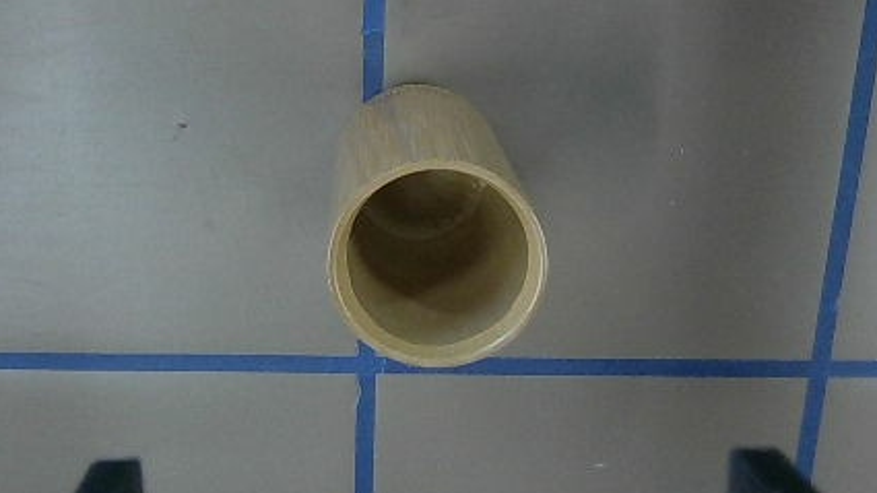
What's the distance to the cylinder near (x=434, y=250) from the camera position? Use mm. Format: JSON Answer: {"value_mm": 457}
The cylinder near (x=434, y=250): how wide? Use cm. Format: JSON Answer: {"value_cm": 7.7}
